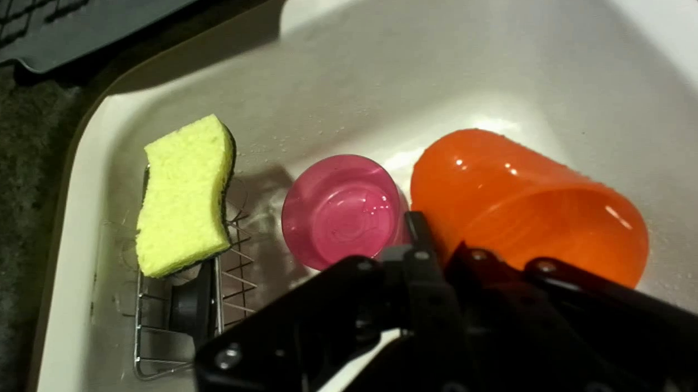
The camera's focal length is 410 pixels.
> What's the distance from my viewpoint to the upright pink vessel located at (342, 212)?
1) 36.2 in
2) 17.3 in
2)
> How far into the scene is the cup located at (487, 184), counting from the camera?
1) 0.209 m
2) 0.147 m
2)
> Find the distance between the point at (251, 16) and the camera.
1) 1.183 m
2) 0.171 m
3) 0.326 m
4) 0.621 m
3)
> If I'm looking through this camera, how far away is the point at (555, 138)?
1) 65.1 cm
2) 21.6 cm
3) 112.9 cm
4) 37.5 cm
4)
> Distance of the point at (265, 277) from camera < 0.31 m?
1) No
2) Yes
1)
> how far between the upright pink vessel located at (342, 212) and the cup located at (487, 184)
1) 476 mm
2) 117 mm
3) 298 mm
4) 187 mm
3)
